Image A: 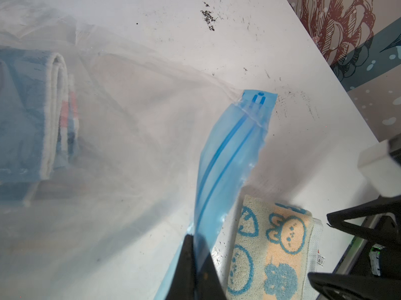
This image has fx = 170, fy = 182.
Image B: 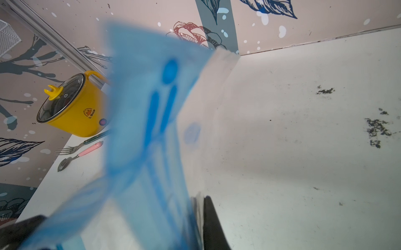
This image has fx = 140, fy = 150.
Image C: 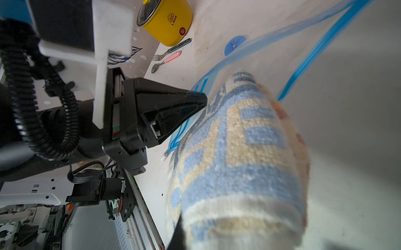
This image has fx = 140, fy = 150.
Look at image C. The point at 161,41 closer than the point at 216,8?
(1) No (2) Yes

(1)

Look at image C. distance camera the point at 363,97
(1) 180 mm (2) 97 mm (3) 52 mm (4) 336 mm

(1)

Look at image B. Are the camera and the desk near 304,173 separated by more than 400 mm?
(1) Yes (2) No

(2)

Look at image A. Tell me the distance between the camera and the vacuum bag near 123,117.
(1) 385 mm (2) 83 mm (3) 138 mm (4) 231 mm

(4)

